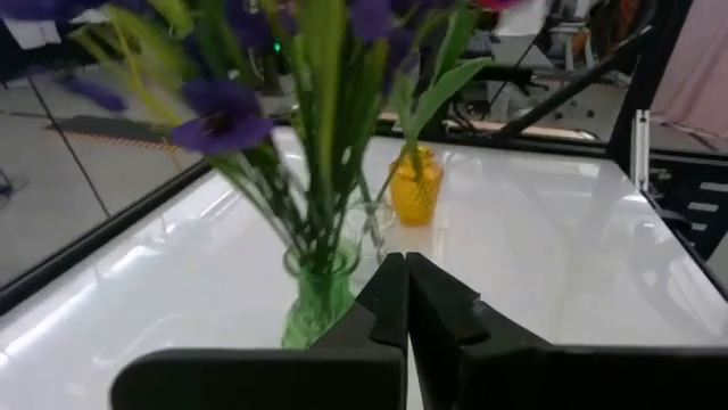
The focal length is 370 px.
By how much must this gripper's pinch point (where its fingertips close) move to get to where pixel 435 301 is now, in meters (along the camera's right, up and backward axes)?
(0.003, 0.001, 0.036)

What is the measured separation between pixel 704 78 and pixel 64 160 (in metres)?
5.213

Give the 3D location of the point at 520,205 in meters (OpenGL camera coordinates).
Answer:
(0.236, 0.005, -0.568)

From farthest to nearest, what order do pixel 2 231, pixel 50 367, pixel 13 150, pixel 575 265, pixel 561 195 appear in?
pixel 13 150 > pixel 2 231 > pixel 561 195 > pixel 575 265 > pixel 50 367

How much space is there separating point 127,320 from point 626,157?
0.825 m

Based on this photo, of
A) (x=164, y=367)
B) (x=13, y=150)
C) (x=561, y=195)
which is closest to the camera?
(x=164, y=367)

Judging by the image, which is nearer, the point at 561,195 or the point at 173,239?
the point at 173,239

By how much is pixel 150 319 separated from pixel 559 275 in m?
0.450

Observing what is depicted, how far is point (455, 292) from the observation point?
77mm

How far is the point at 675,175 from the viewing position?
69.7cm

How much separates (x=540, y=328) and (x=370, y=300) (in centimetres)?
36.2

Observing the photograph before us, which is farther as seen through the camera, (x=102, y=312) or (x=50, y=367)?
(x=102, y=312)

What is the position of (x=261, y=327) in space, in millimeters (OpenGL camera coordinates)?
(-104, -116, -360)

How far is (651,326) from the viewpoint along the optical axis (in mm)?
378

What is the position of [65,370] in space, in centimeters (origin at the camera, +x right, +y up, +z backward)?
(-25.8, -13.8, -31.1)

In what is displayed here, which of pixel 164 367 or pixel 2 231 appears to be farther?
pixel 2 231

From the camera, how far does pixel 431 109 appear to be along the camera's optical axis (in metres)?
0.310

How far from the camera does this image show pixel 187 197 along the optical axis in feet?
1.827

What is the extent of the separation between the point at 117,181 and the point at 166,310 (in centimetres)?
241.6

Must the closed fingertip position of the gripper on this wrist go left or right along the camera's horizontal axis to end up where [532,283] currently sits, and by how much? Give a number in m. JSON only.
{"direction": "right", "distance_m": 0.182}

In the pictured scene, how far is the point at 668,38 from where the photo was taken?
59.6cm

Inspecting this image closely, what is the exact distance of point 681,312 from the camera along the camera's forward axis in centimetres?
39.3

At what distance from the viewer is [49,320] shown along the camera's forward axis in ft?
1.163

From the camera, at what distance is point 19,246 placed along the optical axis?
1.772 meters

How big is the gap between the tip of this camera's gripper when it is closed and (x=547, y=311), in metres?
0.348

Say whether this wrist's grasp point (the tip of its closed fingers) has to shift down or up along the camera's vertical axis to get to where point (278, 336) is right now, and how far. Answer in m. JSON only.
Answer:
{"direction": "down", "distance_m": 0.102}

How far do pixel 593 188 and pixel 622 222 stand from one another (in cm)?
10.3
